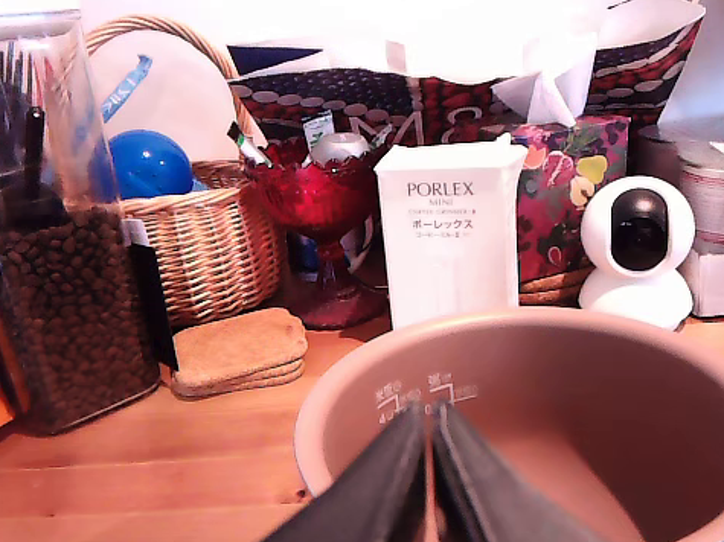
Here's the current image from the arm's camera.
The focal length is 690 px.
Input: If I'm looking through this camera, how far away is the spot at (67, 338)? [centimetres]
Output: The spot at (67, 338) sits 40.8 centimetres from the camera.
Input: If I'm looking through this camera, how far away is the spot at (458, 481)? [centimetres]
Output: The spot at (458, 481) sits 9.8 centimetres from the camera.
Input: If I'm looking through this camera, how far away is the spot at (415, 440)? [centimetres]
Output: The spot at (415, 440) sits 11.3 centimetres from the camera.
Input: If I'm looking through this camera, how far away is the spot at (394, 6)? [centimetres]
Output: The spot at (394, 6) sits 64.2 centimetres from the camera.
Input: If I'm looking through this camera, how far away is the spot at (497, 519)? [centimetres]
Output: The spot at (497, 519) sits 8.6 centimetres from the camera.
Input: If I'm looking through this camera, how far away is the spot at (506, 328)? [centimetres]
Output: The spot at (506, 328) sits 31.5 centimetres from the camera.
